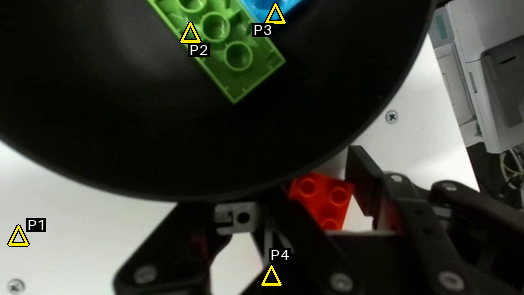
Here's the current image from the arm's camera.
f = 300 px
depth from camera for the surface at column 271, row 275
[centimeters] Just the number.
8.0
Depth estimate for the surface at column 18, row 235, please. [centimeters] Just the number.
15.3
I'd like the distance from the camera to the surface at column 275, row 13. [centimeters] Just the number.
14.4
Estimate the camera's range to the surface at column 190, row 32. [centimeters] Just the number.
14.0
